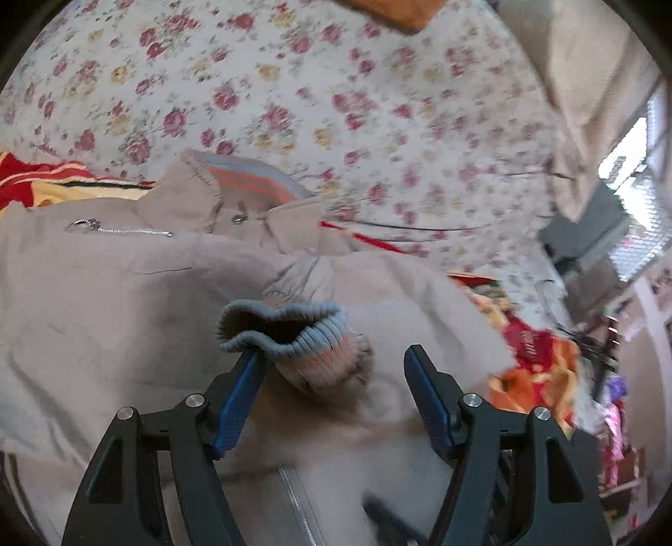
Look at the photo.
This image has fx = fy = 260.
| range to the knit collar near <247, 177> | 23.3 centimeters |
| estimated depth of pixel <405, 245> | 38.5 centimeters |
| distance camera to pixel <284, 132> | 24.0 centimeters |
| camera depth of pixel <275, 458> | 12.1 centimeters |
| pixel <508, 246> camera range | 52.6 centimeters |
